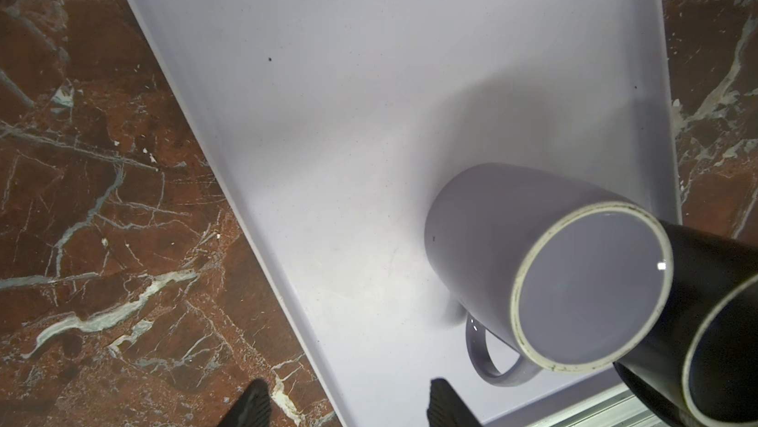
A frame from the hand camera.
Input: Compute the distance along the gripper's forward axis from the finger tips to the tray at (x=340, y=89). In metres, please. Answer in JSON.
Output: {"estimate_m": 0.134}
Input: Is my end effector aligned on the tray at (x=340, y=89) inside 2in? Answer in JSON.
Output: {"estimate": false}
